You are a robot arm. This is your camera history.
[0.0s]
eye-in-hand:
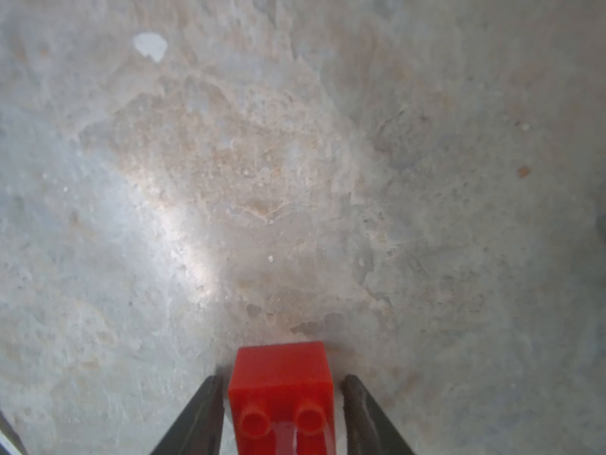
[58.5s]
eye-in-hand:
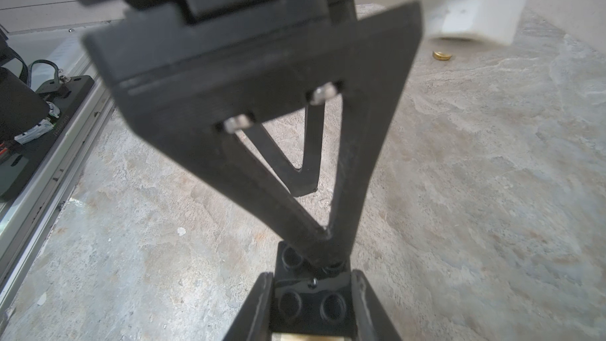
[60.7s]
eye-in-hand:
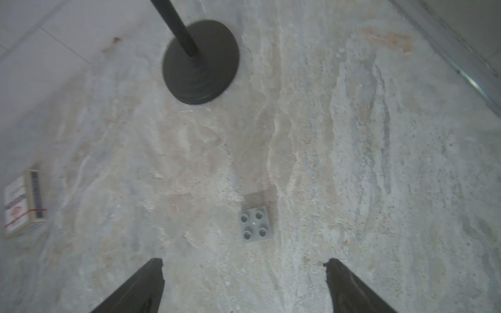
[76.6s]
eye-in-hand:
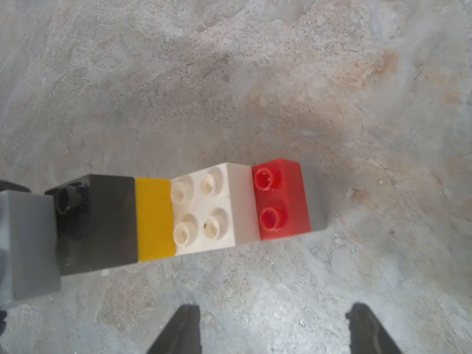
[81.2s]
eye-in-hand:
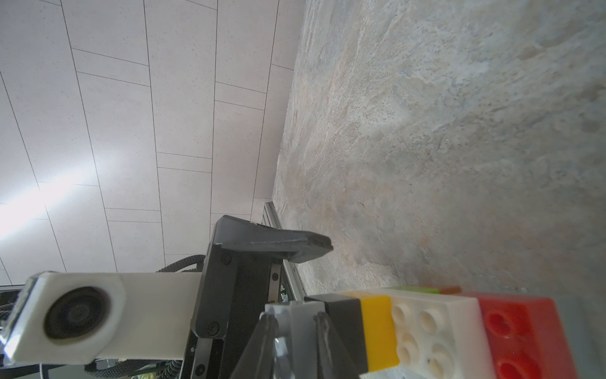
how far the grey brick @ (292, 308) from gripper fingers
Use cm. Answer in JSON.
{"result_cm": 1.0}
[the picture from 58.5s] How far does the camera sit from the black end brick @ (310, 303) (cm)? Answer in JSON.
{"result_cm": 8.1}
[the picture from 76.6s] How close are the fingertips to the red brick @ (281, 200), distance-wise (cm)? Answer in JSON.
{"result_cm": 5.6}
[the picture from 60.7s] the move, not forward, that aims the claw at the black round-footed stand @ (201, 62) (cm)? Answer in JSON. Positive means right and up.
{"right_cm": -6.2, "up_cm": 9.9}
